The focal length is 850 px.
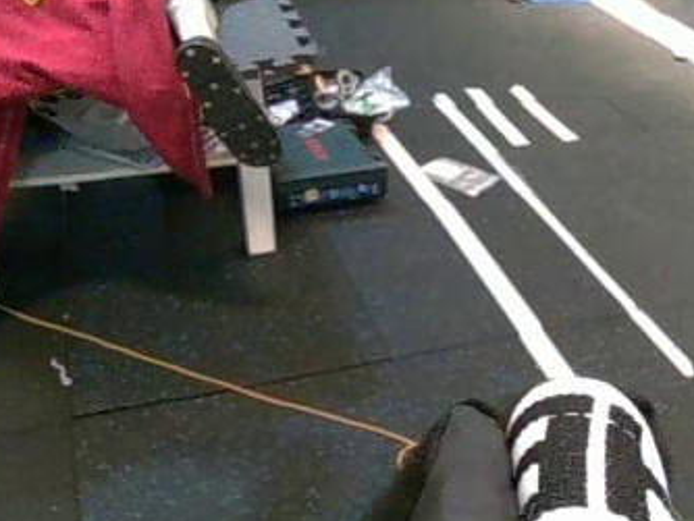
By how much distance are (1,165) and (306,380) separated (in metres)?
0.485

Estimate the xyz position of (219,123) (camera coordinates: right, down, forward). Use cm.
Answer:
(-15.4, -16.8, 108.1)

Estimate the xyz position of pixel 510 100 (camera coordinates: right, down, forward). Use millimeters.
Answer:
(400, -388, 2045)

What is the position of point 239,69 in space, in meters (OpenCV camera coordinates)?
(-0.139, -0.255, 1.177)

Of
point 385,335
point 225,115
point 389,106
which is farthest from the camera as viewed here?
point 389,106

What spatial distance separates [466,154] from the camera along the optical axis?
1800 mm

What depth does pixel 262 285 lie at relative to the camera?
1.399 m

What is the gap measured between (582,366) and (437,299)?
0.265 meters

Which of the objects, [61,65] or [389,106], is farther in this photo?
[389,106]

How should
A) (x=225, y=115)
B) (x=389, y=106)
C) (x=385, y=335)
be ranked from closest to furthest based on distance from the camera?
(x=225, y=115)
(x=385, y=335)
(x=389, y=106)

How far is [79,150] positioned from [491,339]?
2.272 feet

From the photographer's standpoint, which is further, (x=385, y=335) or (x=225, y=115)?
(x=385, y=335)

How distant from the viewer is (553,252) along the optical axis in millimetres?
1498

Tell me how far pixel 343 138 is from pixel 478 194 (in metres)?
0.285

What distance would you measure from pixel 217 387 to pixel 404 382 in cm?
26.4

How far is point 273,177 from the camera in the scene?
5.054 feet

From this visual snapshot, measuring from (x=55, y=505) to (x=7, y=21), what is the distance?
0.605 metres

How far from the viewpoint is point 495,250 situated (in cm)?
149.9

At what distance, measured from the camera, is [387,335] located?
129.6 centimetres

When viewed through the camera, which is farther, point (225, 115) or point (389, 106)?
point (389, 106)

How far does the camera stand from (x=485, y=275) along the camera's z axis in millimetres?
1432

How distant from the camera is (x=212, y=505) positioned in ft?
3.373

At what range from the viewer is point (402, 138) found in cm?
185.2
